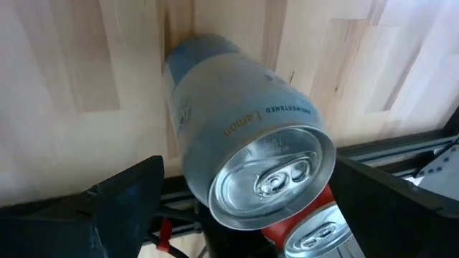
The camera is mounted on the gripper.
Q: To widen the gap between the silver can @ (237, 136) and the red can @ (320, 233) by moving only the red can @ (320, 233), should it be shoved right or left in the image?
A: Right.
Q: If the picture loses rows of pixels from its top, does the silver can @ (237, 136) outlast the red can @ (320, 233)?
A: No.
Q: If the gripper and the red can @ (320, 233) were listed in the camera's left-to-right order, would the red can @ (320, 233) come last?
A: Yes.
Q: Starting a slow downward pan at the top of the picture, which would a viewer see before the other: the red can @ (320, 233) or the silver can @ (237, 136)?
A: The silver can.
